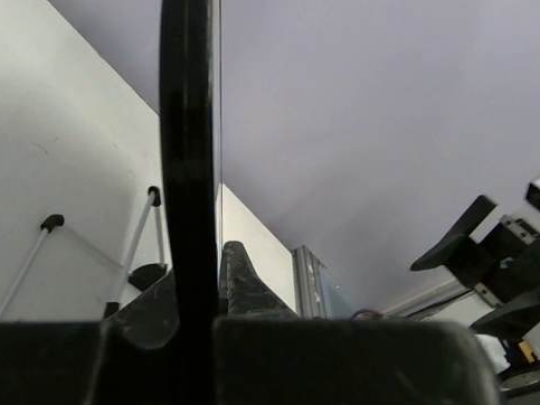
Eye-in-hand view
The camera is separated from the surface at column 529, row 173 by 864 mm.
The distance from the camera to the surface at column 283, row 252 is 854 mm.
In this image, the depth of the surface at column 308, row 333 is roughly 35 mm.
The depth of the surface at column 485, row 187 is 871 mm.
The distance of the surface at column 283, row 252 from the surface at column 308, row 333 is about 824 mm.
Of the surface at column 447, row 180 and the surface at column 116, row 22, the one farther from the camera is the surface at column 447, row 180.
Going straight from the surface at column 529, row 173 to the surface at column 116, row 22 covers 791 mm.
The distance between the lens and the surface at column 84, row 101 is 553 mm.
